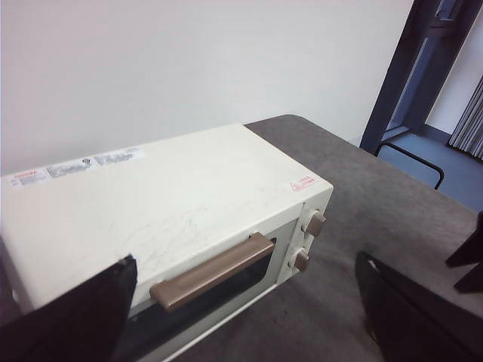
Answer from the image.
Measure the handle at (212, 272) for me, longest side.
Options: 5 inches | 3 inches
5 inches
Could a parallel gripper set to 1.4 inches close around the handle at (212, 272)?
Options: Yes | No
Yes
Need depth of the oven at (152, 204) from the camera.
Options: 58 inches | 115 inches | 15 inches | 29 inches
15 inches
